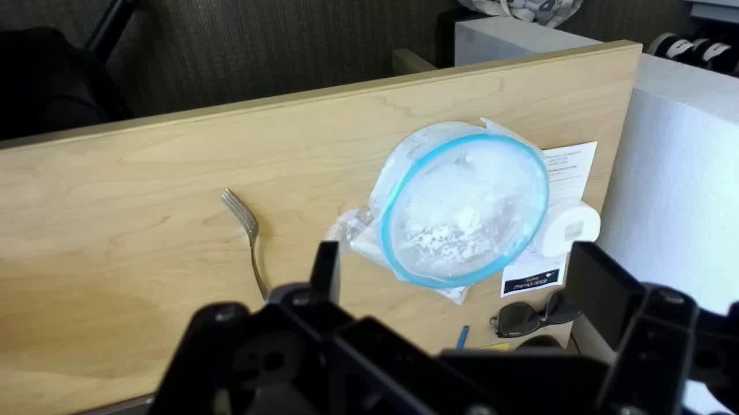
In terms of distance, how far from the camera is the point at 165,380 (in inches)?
3.36

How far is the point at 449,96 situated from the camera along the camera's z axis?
41.4 centimetres

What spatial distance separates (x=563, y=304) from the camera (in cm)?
60.3

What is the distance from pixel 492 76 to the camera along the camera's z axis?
414mm

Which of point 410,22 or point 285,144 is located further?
point 410,22

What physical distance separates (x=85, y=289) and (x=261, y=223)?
0.193 metres

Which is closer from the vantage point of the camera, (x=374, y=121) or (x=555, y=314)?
(x=374, y=121)

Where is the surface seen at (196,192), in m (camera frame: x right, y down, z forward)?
(-0.171, -0.015, 0.409)

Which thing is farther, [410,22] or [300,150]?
[410,22]

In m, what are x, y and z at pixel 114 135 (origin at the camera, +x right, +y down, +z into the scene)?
(-0.223, -0.063, 0.366)

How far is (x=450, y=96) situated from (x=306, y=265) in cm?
24.3

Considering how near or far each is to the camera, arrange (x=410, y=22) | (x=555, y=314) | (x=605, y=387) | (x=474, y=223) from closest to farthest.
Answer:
(x=605, y=387) → (x=474, y=223) → (x=555, y=314) → (x=410, y=22)

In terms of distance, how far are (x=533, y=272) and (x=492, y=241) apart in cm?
14.5

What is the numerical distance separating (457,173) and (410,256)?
0.323ft

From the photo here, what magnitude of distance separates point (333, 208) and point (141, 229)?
0.626ft

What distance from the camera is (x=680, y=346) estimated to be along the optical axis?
88mm

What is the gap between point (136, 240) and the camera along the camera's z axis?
422 millimetres

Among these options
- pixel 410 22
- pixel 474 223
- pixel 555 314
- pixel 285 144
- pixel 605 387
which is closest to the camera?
pixel 605 387

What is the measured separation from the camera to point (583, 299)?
0.147 metres

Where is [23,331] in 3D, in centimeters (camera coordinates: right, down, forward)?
(-36.9, 13.0, 44.8)

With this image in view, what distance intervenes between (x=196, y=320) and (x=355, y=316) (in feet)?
1.465

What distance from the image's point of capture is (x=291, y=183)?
0.426m

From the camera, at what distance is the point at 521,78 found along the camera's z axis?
42.2cm
